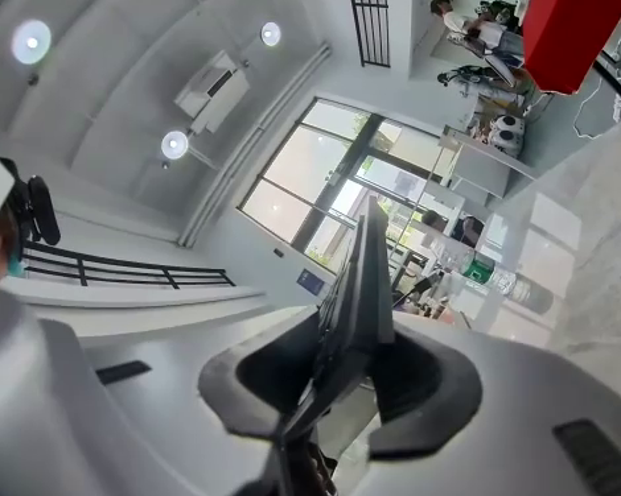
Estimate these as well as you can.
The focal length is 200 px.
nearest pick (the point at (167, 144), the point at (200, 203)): The point at (167, 144).
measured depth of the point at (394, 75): 2.42 m.
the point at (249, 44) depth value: 1.89 m.
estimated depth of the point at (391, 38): 1.90 m.
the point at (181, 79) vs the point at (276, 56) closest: The point at (181, 79).
